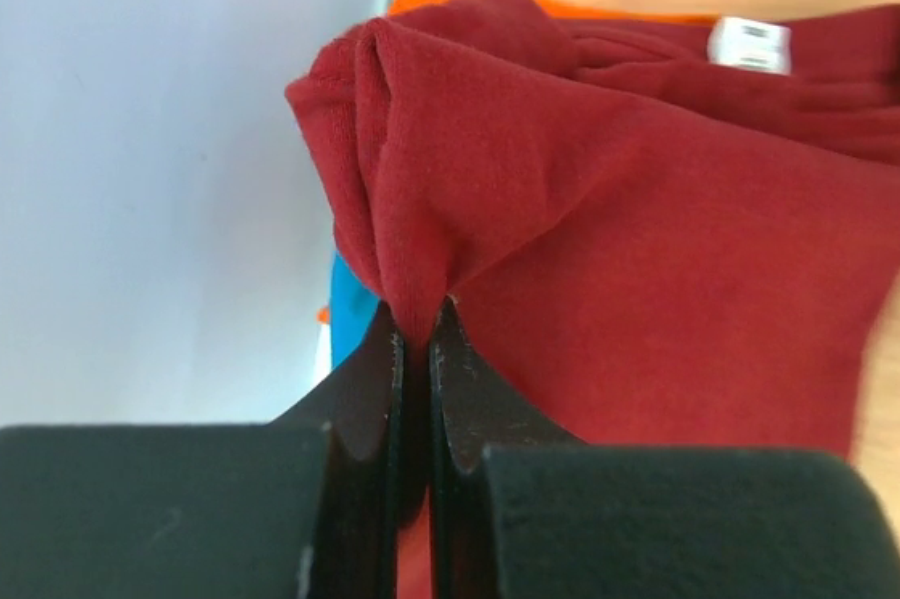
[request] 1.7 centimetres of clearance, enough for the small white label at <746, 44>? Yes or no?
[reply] No
